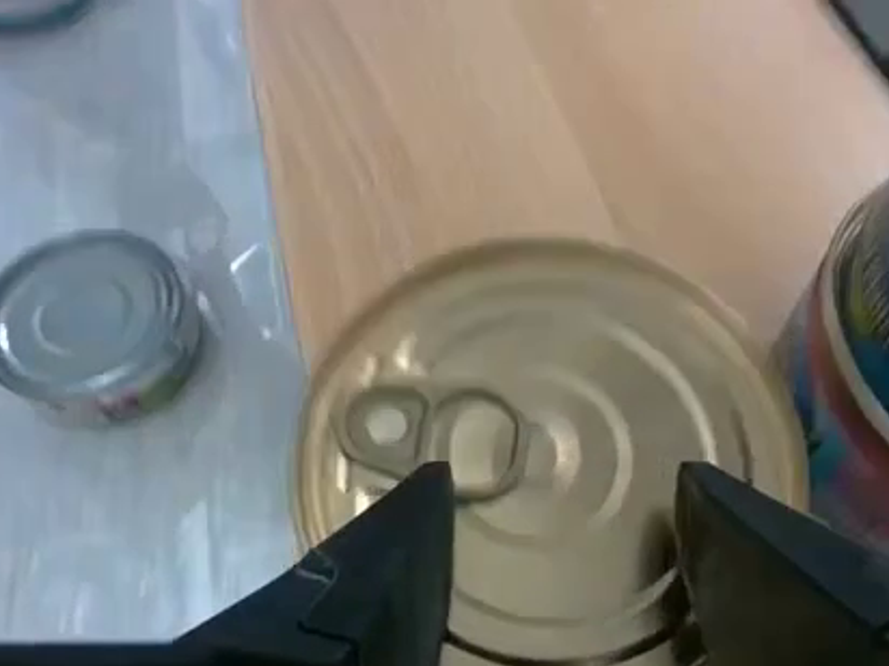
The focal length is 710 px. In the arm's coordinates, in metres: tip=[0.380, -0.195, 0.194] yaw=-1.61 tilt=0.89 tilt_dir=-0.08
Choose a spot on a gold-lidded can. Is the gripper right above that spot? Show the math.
Gold-lidded can: at (540, 470)
Spot straight below the gripper: (576, 532)
Gap right in the picture ~ -0.005 m
Gap up in the picture ~ 0.011 m
Picture right, in the arm's axes = (cos(yaw), sin(yaw)) = (cos(-1.61), sin(-1.61)) = (-0.039, -0.999)
Picture up, in the arm's axes = (-sin(yaw), cos(yaw)) = (0.999, -0.039)
Move = gap right * picture right + gap up * picture up = -0.005 * (-0.039, -0.999) + 0.011 * (0.999, -0.039) = (0.011, 0.005) m
Goal = tip + move = (0.380, -0.195) + (0.011, 0.005) = (0.391, -0.190) m
Length of the move = sqrt(0.011**2 + 0.005**2) = 0.012 m
Lined up (within 0.02 m)? 0.012 < 0.02, so yes
